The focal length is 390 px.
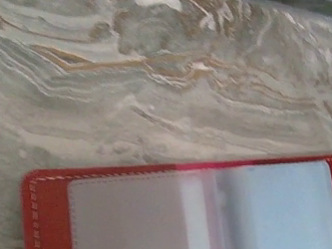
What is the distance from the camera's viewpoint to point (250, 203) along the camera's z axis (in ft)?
0.546

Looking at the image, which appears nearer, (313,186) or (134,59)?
(134,59)

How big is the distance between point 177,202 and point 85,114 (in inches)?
1.91

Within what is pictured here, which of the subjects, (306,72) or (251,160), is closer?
(251,160)

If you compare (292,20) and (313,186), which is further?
(292,20)

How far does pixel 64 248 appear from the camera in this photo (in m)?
0.124

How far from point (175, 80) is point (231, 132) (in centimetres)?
3.5

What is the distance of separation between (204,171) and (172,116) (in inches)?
1.08

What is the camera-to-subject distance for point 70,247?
0.125 meters

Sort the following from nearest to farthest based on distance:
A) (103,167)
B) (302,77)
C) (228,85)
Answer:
(103,167)
(228,85)
(302,77)

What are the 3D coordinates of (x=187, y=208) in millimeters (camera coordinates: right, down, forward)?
(9, 33, 152)

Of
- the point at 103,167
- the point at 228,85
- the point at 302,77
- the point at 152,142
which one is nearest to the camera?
the point at 103,167

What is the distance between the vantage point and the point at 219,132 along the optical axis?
0.174 meters

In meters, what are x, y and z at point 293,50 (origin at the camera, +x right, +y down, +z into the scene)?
(0.066, -0.038, 0.206)

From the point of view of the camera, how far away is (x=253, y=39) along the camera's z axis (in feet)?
0.640

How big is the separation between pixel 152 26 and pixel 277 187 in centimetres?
8.9

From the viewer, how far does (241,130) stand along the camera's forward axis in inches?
7.09

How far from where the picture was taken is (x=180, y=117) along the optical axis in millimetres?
167

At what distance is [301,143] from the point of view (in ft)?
0.643

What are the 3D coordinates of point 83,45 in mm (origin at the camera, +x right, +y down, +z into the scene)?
(-32, -30, 155)

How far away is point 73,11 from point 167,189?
0.253 ft

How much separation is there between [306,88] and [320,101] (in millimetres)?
11

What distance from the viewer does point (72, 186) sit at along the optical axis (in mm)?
130
